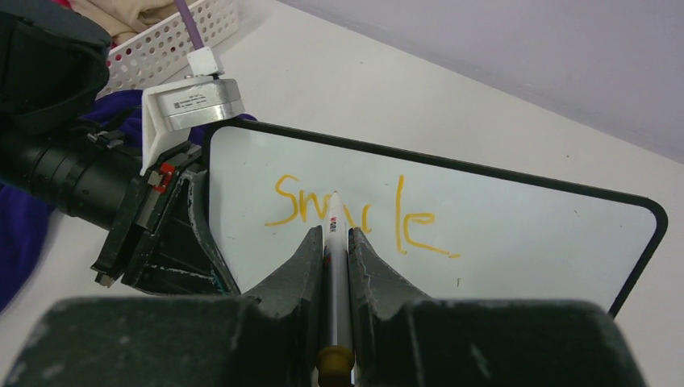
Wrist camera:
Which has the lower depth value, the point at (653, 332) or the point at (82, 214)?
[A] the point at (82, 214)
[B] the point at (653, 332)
A
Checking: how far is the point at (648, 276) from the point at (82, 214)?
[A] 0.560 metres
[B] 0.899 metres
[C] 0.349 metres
A
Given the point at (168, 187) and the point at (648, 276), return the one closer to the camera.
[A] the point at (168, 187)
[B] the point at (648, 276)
A
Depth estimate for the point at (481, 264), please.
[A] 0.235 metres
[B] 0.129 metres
A
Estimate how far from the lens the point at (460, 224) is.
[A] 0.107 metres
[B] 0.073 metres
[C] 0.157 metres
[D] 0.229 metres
D
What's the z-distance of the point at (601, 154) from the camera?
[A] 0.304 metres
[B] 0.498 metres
B
